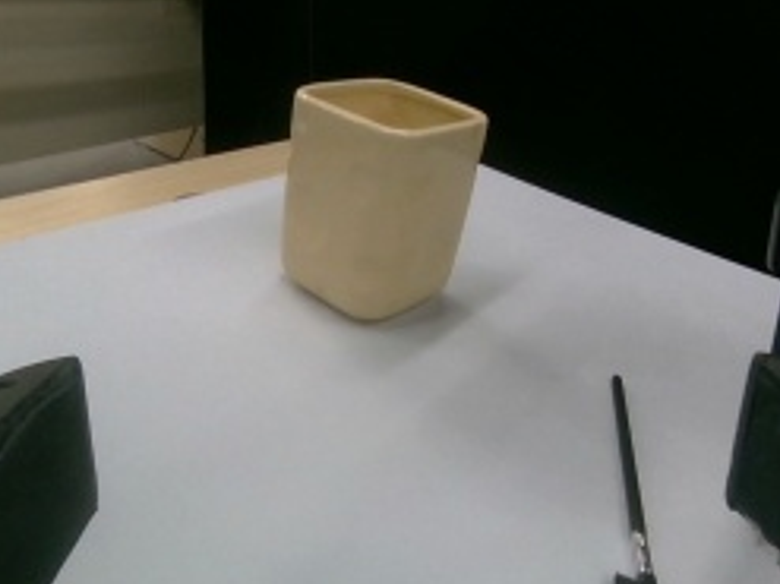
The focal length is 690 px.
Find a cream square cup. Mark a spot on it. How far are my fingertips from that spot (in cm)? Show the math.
Where the fingertips would meet: pixel (404, 377), depth ≈ 11.2 cm
Cream square cup: pixel (380, 197), depth ≈ 33.1 cm
Ahead = object depth - fingertip depth = 33.1 - 11.2 = 21.9 cm
Right of the fingertips ≈ 0.9 cm
Down from the fingertips ≈ -7.4 cm
Total distance = √(ahead² + right² + down²) = √(21.9² + 0.9² + (-7.4)²) = 23.1 cm
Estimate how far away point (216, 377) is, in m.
0.32
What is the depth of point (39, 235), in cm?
41.2
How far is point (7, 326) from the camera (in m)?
0.33
